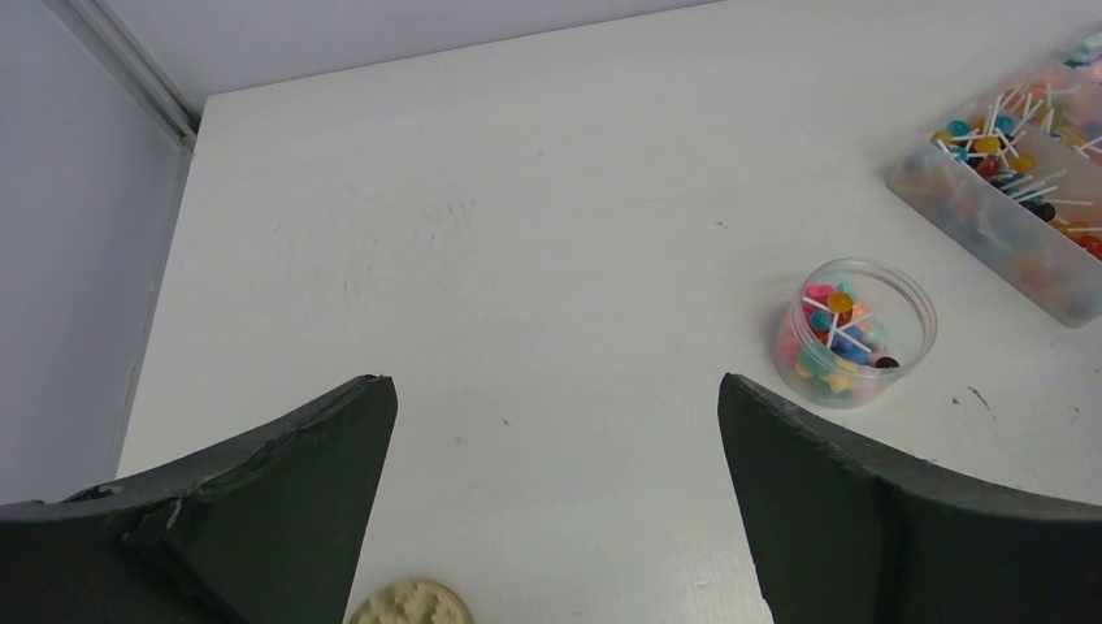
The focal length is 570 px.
I'd like to know the width of the small round cup.
The small round cup: about 101 mm.
